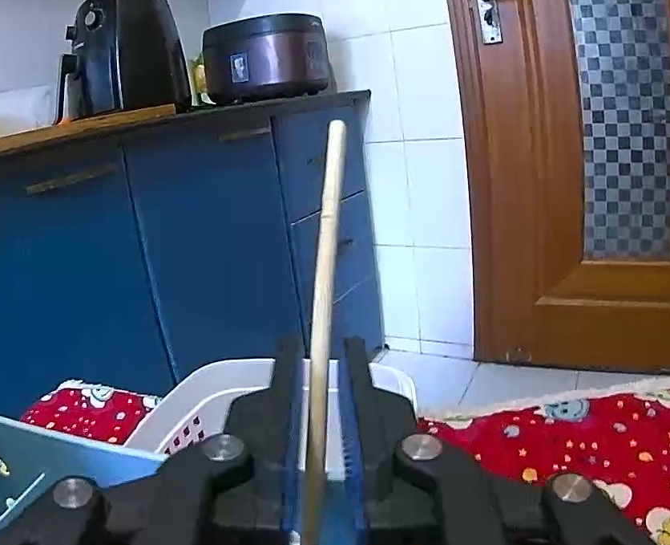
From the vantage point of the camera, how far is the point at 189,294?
818 mm

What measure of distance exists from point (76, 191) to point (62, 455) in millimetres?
570

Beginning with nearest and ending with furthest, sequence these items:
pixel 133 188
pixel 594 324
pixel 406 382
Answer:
pixel 406 382 → pixel 133 188 → pixel 594 324

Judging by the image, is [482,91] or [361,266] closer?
[482,91]

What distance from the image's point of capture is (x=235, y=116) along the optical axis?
87.3cm

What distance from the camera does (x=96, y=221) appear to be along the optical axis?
643 mm

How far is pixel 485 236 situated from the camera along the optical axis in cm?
122.7

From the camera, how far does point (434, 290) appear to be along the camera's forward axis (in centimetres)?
139.5

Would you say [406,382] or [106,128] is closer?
[406,382]

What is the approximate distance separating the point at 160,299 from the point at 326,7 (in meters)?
0.944

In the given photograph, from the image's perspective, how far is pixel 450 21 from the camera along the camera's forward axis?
1.066m

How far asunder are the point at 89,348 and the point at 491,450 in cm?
58.4

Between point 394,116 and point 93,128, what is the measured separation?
859 millimetres

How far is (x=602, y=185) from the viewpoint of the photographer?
1.048 meters

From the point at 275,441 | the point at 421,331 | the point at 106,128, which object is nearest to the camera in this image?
the point at 275,441

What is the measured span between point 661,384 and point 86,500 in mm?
359

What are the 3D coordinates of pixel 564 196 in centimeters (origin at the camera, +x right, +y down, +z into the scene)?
(56.0, -17.5, 109.5)

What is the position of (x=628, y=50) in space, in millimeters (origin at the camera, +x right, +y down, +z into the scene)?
(685, -491, 900)

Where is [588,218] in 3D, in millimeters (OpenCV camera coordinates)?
(625, -120, 1093)

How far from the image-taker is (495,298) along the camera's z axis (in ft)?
4.189

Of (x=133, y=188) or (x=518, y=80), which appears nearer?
(x=133, y=188)

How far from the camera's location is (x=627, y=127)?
3.177 ft

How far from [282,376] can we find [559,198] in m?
1.163
